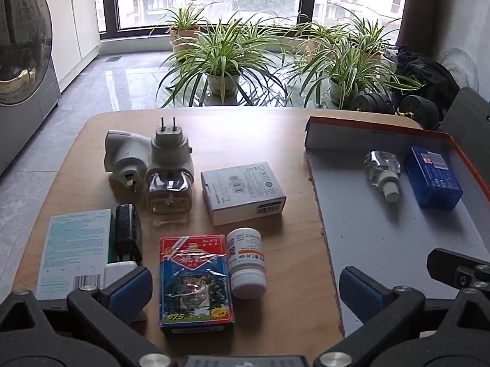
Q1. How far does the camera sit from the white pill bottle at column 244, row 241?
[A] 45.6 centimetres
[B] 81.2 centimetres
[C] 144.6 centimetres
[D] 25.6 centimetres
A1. D

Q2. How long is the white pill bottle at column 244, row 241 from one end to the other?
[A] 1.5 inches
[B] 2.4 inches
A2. B

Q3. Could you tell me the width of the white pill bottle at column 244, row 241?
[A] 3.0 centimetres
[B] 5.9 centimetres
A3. A

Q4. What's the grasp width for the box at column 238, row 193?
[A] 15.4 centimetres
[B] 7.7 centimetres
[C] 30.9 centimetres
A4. B

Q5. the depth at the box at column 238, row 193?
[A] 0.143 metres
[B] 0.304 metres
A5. B

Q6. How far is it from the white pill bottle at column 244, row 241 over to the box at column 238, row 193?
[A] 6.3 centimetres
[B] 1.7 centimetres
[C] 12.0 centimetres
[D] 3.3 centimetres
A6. A

